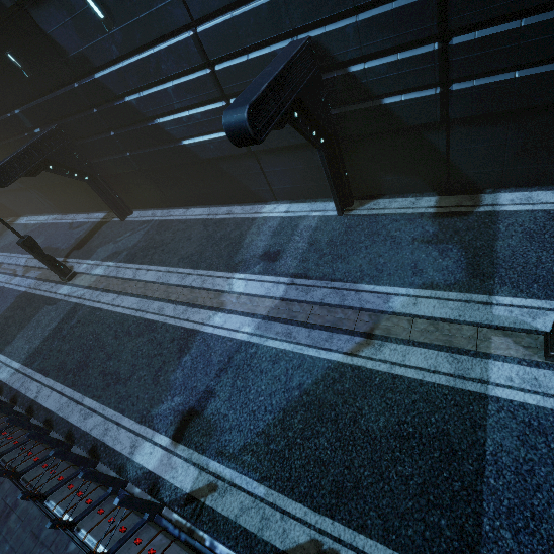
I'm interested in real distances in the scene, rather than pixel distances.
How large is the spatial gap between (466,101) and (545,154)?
2415mm

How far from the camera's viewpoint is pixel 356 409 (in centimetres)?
653

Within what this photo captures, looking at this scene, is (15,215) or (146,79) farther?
(15,215)

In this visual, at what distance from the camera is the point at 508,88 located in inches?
270

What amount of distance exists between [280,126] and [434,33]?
12.0ft

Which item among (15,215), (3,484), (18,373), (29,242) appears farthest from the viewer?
(15,215)

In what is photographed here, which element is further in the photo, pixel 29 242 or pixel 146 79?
pixel 29 242

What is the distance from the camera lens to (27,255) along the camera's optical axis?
62.3ft

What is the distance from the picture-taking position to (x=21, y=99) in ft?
45.9

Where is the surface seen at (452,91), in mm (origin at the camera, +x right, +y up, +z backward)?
(4012, 4240, -7303)

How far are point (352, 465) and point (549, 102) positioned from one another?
8425 mm

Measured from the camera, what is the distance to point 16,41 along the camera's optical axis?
11.6 m

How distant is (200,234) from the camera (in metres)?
13.3

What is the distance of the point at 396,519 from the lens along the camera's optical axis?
5.22m

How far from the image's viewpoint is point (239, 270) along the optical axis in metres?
10.8

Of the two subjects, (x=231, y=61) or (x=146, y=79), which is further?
(x=146, y=79)

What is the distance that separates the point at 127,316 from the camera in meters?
11.4

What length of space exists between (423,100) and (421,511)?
843 centimetres

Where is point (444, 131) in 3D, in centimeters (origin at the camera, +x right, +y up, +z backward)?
(431, 373, -824)

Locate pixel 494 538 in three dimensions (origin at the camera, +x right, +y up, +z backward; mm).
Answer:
(3138, -3761, -4673)

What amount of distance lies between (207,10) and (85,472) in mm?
11011

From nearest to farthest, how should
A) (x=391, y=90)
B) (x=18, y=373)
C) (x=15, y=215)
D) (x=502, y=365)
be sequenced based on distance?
(x=502, y=365) < (x=391, y=90) < (x=18, y=373) < (x=15, y=215)

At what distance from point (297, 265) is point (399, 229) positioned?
10.3 feet
